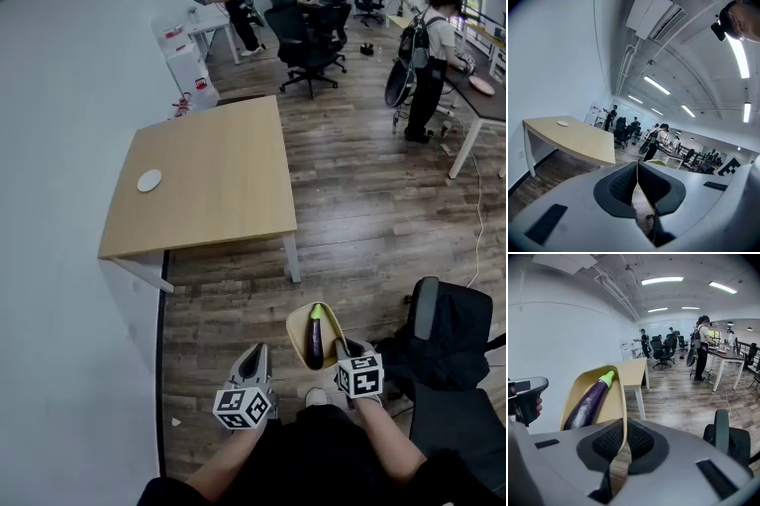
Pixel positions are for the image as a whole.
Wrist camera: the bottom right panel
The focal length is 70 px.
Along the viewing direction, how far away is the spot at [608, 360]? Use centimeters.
Depth: 175.8 cm.
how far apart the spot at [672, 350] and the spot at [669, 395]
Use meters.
Roughly 1.951 m.
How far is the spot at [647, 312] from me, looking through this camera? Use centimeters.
Roughly 383.8 cm from the viewpoint.
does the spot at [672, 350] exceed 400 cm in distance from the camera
No
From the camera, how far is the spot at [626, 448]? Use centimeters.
Maybe 70.7 cm.
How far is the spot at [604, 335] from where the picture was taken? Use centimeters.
Roughly 159.8 cm from the viewpoint.
